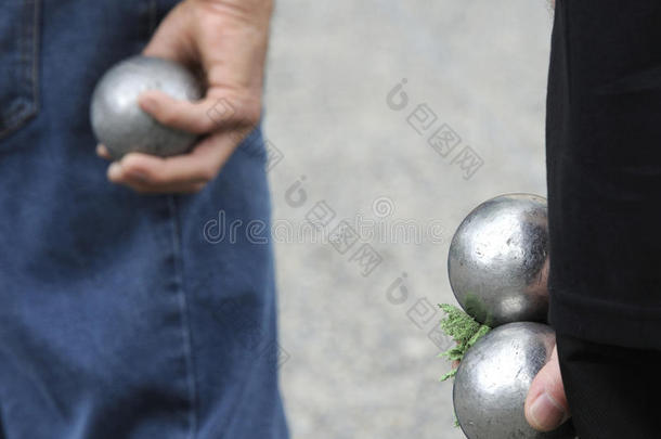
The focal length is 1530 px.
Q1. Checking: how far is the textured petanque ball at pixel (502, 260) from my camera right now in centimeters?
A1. ~84.1 cm

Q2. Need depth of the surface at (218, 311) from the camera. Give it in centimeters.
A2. ~112.7 cm

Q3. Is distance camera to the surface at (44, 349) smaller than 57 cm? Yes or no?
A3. no

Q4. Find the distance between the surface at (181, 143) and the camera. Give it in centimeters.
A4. ~106.1 cm

